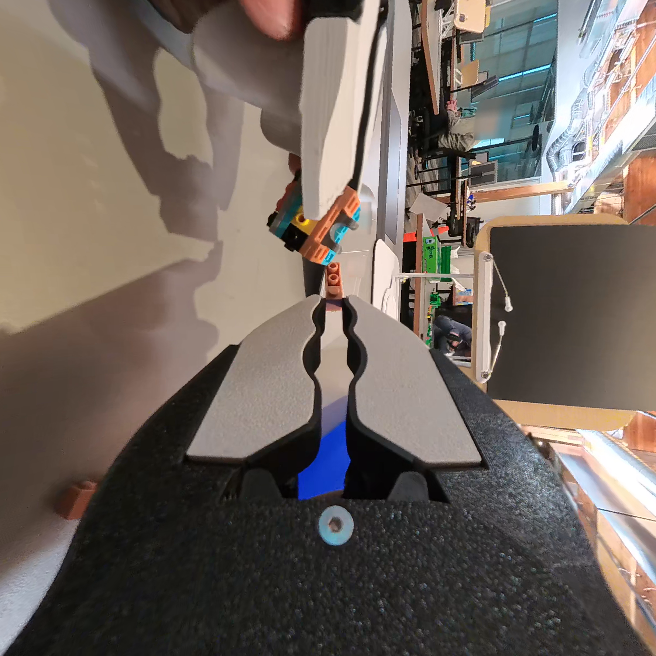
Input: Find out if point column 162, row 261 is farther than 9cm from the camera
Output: Yes.
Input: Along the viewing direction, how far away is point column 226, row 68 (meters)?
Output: 0.095m.
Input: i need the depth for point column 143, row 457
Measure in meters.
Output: 0.065m.
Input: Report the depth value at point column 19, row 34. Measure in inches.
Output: 3.9in.
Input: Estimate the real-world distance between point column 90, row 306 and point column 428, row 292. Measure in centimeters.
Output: 199.6cm.
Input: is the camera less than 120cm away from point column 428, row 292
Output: No.
